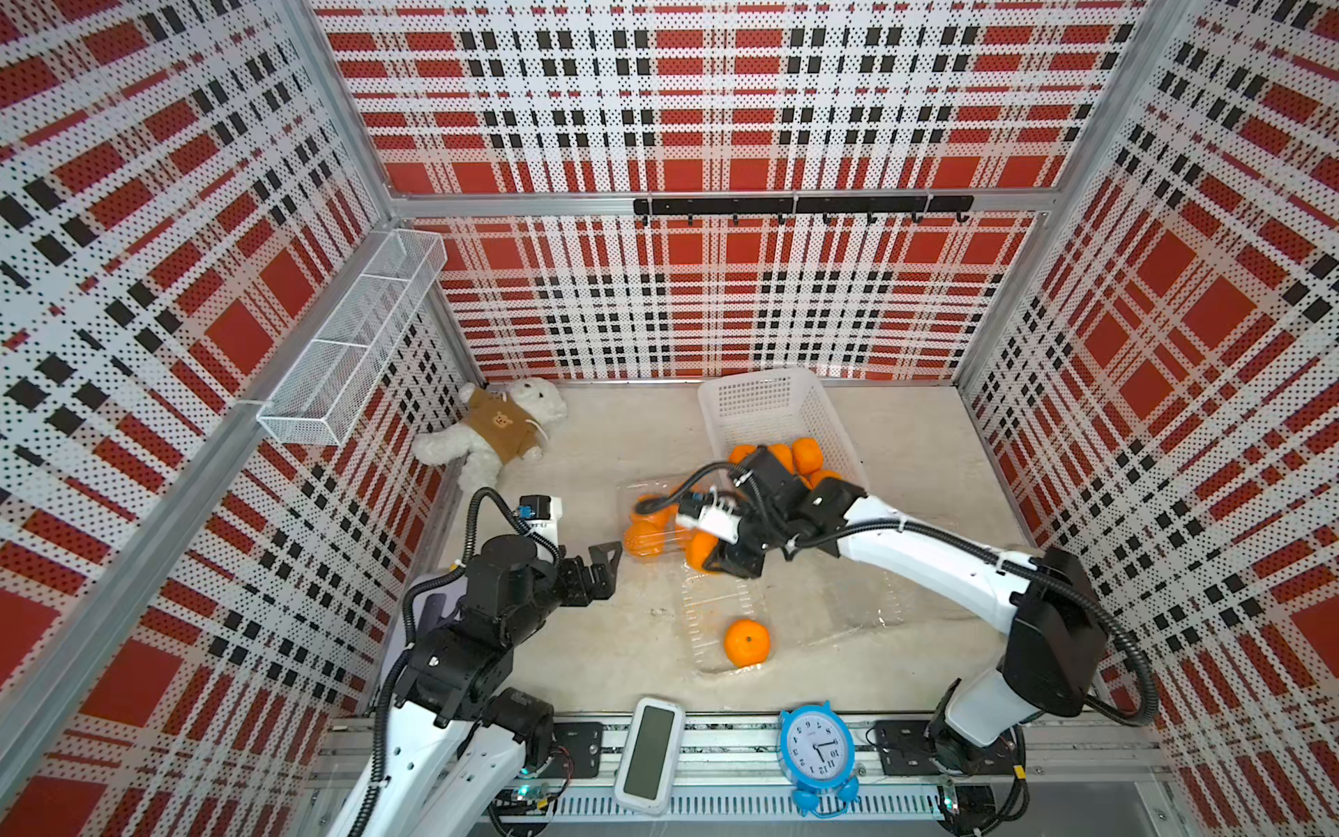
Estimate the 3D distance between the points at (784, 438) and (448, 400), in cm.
76.4
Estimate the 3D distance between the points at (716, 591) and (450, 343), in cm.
78.6
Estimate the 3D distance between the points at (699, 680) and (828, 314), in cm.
79.7
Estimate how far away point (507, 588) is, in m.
0.52
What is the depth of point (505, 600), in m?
0.52
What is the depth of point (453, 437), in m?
1.02
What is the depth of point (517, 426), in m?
1.07
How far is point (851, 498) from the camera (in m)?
0.58
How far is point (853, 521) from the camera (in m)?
0.55
